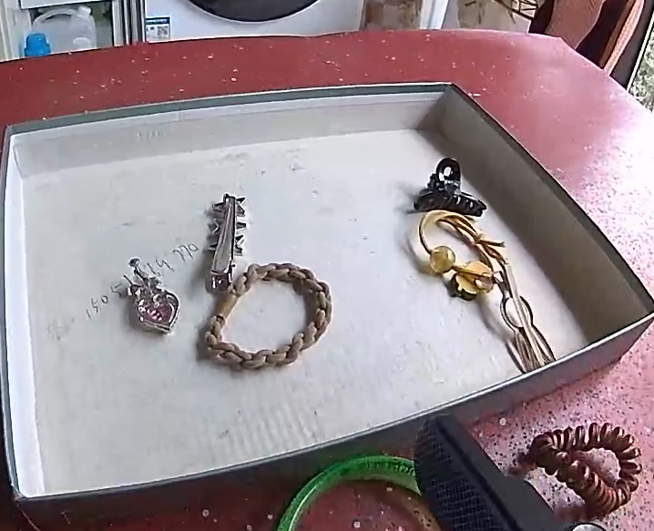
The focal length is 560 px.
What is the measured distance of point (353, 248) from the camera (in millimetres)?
284

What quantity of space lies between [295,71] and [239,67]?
0.147 feet

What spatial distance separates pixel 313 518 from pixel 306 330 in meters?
0.08

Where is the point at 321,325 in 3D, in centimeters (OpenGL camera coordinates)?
(-0.2, -2.5, -24.0)

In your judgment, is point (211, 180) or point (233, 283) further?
point (211, 180)

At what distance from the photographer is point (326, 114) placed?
0.34 meters

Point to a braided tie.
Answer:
[266, 317]

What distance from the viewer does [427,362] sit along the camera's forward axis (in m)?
0.24

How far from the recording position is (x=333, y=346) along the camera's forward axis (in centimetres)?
23.9

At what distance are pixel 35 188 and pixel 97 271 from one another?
0.253ft

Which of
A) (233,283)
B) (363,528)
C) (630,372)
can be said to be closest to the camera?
(363,528)

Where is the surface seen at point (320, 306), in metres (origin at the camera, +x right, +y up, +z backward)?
(-0.003, -0.018, -0.248)

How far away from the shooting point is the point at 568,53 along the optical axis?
582 mm

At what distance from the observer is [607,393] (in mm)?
255

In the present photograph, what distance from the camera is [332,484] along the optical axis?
0.20 metres

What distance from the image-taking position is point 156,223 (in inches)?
10.69

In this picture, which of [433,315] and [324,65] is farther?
[324,65]

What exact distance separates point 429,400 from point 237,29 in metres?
1.25
